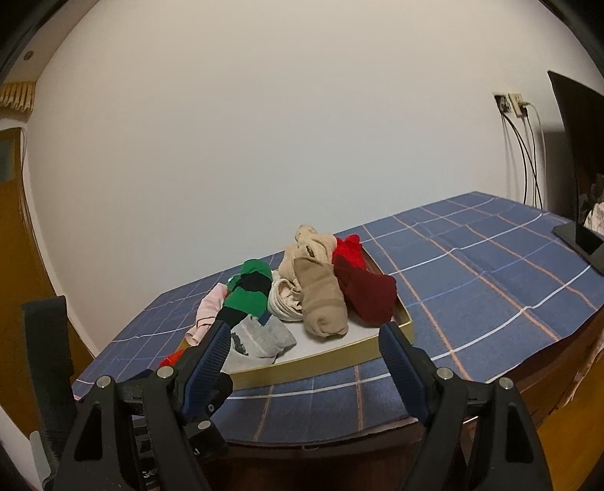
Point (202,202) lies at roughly 60.5 centimeters from the camera.
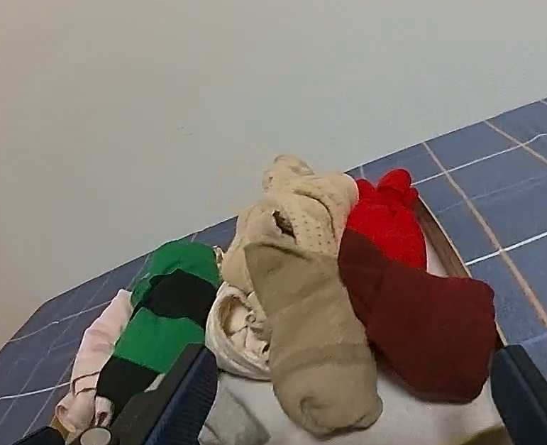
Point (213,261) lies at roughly 31.9 centimeters from the camera.
